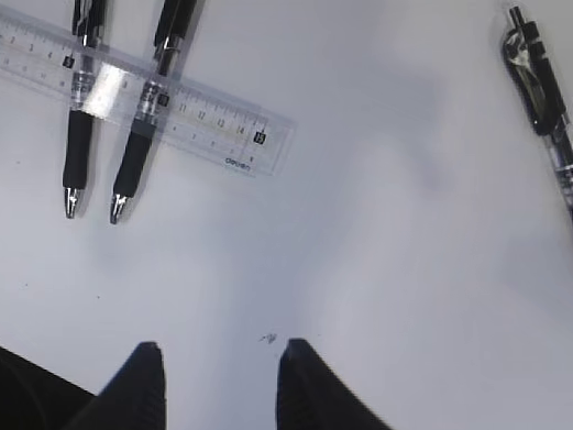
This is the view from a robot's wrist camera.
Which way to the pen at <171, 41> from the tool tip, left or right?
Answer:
Left, judging by the image.
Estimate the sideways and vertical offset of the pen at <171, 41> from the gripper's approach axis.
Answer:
Move 19 millimetres to the left and 54 millimetres up.
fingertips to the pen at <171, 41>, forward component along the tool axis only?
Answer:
Still 178 millimetres.
